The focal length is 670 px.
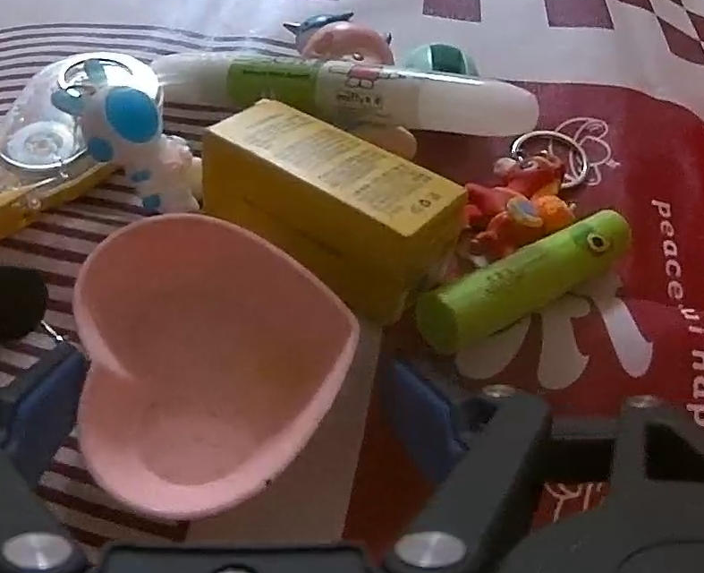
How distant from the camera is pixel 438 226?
0.544 feet

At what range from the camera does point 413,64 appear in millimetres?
231

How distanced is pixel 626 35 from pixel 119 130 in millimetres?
235

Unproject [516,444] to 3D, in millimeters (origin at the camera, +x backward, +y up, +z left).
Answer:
(-83, -21, -22)

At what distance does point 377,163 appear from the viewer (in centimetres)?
17.7

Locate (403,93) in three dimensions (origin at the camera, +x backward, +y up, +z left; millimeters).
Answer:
(-186, 55, -16)

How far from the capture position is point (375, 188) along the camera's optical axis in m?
0.17

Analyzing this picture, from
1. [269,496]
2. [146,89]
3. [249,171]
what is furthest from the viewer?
[146,89]

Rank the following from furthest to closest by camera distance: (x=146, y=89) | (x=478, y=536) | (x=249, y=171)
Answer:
(x=146, y=89), (x=249, y=171), (x=478, y=536)

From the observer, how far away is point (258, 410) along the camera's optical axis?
13.8 cm

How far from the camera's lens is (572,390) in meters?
0.18

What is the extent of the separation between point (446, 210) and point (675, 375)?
0.284 ft

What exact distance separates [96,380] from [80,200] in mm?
89

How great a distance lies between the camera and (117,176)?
20.1 centimetres

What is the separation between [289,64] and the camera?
0.666 ft

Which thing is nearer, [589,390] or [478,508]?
[478,508]

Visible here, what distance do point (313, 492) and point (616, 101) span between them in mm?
197

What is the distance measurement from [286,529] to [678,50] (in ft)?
0.93

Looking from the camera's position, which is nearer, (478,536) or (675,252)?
(478,536)

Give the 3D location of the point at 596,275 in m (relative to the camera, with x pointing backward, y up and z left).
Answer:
(-0.201, 0.002, -0.077)

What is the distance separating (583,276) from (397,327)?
0.06 m

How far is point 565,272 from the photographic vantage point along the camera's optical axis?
18.4 centimetres

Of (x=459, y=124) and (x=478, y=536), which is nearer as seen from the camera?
(x=478, y=536)
